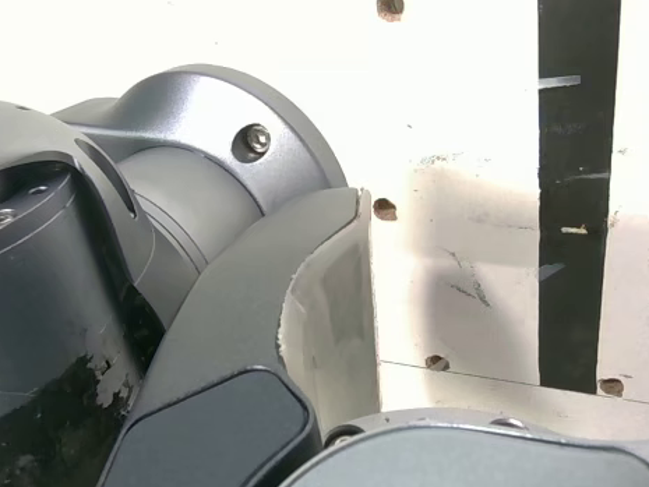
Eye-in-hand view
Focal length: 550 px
> Any strip in view?
Yep.
